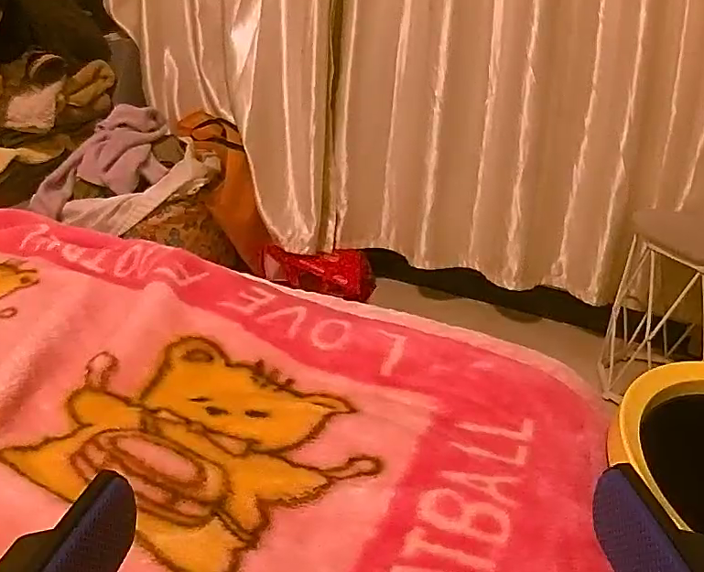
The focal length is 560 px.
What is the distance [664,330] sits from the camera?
141.4 cm

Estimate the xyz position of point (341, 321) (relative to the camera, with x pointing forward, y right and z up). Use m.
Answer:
(0.474, -0.008, -0.030)

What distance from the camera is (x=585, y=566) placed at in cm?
26.5

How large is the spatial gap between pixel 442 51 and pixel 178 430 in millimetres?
1313

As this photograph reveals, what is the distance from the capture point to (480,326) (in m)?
1.55

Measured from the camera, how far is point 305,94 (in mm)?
1483

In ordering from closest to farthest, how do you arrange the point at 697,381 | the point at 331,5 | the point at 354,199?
1. the point at 697,381
2. the point at 331,5
3. the point at 354,199

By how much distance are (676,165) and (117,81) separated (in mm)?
1757

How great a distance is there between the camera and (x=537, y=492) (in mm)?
310

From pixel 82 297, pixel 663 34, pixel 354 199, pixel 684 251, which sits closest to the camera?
pixel 82 297

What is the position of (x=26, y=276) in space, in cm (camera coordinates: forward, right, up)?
(53.6, -35.1, 1.5)

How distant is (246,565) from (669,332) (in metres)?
1.53

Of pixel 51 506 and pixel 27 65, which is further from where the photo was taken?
pixel 27 65

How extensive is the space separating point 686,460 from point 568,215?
1126 millimetres

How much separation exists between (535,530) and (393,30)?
4.617 feet

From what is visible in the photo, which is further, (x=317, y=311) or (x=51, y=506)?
(x=317, y=311)

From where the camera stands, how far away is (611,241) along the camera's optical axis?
1.38 m

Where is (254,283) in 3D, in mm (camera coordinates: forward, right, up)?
(517, -91, 3)

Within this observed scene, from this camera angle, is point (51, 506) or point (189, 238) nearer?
point (51, 506)

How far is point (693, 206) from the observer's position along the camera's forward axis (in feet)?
4.19

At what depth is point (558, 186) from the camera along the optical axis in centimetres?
140.9

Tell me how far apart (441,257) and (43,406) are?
1376 millimetres

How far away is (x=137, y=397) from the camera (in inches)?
14.36
